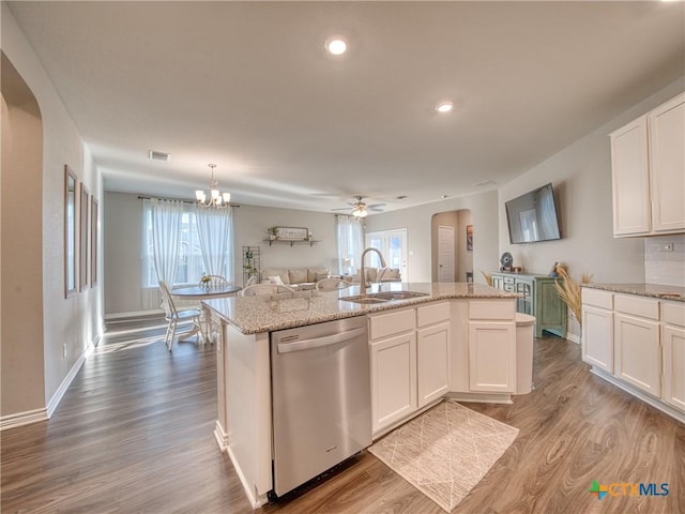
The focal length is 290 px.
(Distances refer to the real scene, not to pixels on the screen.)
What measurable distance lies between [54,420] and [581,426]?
3.84 m

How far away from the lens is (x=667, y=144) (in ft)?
7.39

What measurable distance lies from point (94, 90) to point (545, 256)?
5854 millimetres

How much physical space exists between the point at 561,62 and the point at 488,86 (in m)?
0.48

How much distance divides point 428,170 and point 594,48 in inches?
110

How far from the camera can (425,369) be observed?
218 cm

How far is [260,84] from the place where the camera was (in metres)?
2.31

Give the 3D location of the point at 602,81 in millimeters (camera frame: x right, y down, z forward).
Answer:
(2135, -1439, 2389)

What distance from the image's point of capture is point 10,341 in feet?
6.80

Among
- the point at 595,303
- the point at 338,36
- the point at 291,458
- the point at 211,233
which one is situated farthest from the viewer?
the point at 211,233

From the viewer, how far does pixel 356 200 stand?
23.3ft

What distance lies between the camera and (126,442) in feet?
6.33

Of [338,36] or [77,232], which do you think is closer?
[338,36]

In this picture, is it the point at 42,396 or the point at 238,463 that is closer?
the point at 238,463

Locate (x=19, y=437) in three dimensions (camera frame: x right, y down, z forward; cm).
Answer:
(-219, 122, 197)

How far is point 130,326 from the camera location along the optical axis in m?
5.25

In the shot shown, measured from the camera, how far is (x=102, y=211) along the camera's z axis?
5.29 metres

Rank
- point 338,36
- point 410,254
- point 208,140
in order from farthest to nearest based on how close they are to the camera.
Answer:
point 410,254 > point 208,140 > point 338,36

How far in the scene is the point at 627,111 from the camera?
2941 millimetres

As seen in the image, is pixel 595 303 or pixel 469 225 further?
pixel 469 225

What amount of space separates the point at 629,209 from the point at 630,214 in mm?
51

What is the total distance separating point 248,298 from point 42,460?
1504 mm

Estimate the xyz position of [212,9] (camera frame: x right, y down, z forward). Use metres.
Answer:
(-0.72, -1.37, 1.60)
